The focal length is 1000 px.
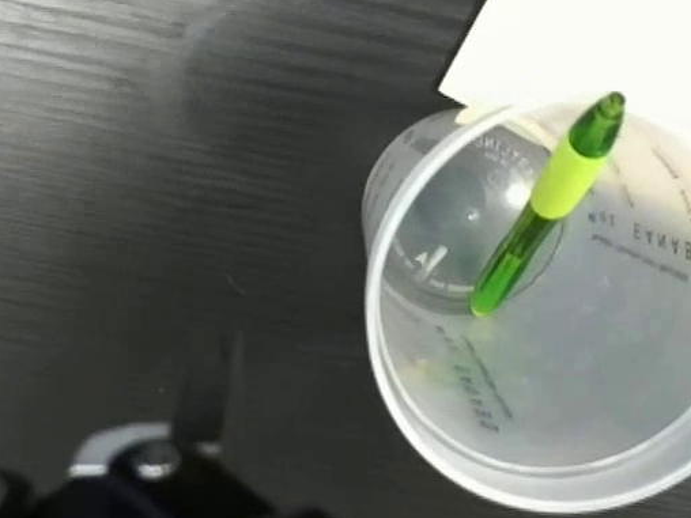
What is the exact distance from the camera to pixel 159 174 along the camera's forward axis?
30.5 cm

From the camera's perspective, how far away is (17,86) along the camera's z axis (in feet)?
0.97

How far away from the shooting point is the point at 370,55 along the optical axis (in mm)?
305

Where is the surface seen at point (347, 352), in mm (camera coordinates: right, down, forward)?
(0, 31, 324)

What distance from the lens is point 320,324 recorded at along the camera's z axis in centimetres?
32.1

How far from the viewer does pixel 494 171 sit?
31.3 centimetres

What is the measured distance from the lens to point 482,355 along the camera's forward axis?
290 mm

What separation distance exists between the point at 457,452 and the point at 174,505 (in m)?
0.12

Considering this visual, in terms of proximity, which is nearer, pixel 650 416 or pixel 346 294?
pixel 650 416

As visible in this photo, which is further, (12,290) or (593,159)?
(12,290)

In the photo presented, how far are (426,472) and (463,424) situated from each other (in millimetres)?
101

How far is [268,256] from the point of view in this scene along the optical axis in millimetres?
315

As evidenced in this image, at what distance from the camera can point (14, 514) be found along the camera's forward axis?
104mm

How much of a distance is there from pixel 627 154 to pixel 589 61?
6.1 cm

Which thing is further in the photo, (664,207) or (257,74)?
(257,74)

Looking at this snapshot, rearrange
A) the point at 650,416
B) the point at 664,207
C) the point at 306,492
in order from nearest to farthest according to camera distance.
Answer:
the point at 650,416 < the point at 664,207 < the point at 306,492

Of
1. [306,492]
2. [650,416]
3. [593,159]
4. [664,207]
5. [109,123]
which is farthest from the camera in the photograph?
[306,492]

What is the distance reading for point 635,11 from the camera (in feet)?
1.01

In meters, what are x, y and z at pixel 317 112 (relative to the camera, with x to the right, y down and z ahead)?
(-0.009, -0.045, 0.307)

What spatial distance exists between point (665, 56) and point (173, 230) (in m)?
0.16

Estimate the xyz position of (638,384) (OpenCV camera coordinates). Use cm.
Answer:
(7.2, 3.1, 24.9)

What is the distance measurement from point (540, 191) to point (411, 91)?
3.57 inches

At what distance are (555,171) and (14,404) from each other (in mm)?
192
